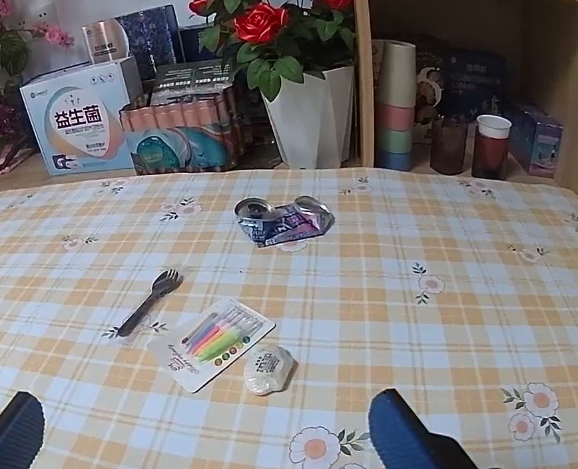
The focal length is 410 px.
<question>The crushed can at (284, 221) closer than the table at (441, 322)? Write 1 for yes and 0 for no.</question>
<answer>0</answer>
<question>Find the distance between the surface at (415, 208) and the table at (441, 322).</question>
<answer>They're about 22.4cm apart.</answer>
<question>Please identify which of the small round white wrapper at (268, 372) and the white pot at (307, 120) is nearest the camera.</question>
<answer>Closer: the small round white wrapper</answer>
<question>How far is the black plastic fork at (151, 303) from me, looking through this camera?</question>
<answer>Close to 42.4cm.</answer>
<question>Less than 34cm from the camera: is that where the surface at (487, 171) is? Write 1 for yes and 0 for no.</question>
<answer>0</answer>
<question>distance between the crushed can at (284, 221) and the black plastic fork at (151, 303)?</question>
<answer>Just about 20.2cm.</answer>
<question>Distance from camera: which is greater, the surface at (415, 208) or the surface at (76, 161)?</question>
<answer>That's the surface at (76, 161).</answer>
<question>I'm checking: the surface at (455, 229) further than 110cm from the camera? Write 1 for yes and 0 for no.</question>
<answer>0</answer>
